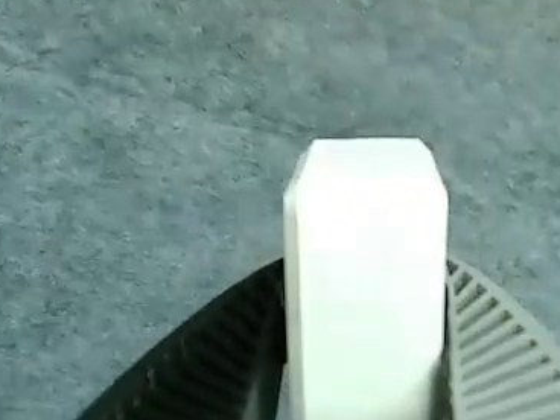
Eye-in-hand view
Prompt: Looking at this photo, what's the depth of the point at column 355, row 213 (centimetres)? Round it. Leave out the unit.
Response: 10

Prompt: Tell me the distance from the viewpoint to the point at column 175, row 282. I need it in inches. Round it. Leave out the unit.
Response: 9

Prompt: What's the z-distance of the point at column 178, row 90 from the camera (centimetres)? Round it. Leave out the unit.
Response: 22

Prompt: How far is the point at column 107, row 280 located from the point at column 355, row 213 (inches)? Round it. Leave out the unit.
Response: 6

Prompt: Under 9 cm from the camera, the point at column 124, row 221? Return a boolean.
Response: false

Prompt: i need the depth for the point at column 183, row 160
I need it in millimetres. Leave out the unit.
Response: 224

